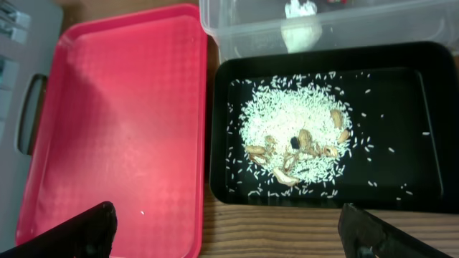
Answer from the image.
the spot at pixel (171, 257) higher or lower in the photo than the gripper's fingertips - lower
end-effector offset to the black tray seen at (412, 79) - 23 cm to the right, 1 cm up, 22 cm forward
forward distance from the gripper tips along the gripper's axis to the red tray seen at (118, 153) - 24 cm
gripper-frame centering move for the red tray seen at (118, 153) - 17 cm to the left, 11 cm down
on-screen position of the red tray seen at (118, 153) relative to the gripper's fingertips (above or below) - above
